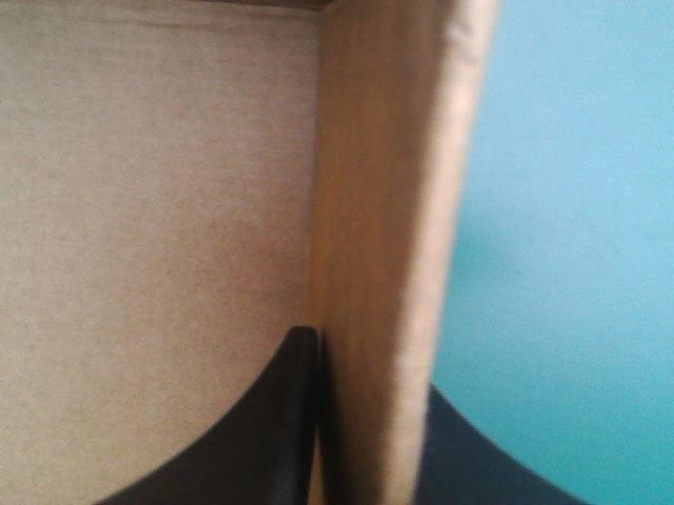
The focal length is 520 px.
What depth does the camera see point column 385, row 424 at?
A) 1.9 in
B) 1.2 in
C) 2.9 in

C) 2.9 in

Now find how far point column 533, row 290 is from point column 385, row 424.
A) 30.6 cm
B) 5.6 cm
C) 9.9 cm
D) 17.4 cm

C) 9.9 cm

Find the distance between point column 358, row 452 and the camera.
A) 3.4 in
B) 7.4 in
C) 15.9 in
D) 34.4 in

A) 3.4 in

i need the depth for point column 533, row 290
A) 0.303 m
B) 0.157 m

B) 0.157 m

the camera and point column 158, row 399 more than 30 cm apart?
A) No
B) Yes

A) No

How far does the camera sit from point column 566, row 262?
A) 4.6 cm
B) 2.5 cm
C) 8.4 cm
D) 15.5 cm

D) 15.5 cm

